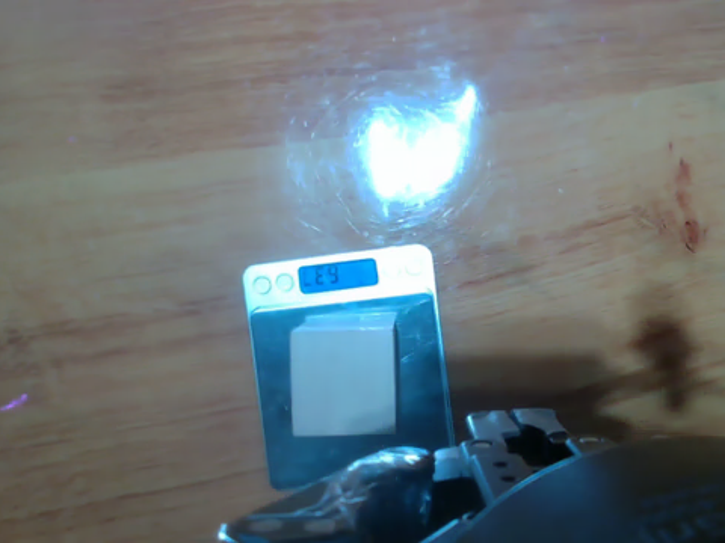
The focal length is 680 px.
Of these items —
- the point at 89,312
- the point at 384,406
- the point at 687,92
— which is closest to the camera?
the point at 384,406

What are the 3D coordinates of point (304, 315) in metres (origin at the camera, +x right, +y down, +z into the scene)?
(-0.032, 0.024, 0.376)

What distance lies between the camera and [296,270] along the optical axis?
0.379 meters

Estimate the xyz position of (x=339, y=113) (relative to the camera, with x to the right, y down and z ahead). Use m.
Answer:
(-0.013, -0.089, 0.385)

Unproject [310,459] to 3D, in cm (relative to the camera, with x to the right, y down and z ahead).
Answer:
(-2.9, 10.4, 37.9)

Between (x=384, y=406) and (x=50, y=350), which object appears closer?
(x=384, y=406)

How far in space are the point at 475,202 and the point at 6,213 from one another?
0.870ft

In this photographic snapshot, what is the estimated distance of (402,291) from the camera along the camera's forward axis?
375mm

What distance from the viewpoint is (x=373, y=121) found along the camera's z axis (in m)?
0.384

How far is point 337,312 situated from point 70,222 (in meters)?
0.161

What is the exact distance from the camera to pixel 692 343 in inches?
14.74

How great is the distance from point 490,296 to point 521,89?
0.116m

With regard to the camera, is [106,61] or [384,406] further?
[106,61]

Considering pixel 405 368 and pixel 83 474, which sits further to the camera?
pixel 83 474

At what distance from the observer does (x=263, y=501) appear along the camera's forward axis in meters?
0.394

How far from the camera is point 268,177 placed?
389 millimetres

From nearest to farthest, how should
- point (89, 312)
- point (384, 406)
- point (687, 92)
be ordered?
point (384, 406)
point (687, 92)
point (89, 312)

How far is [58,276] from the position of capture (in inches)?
15.69

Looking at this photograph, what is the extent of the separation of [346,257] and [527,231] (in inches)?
4.03

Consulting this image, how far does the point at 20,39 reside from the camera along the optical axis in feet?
1.301

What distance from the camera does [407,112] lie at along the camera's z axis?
38.3 centimetres

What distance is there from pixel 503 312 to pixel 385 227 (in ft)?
0.270

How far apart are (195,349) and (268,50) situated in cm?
17.4
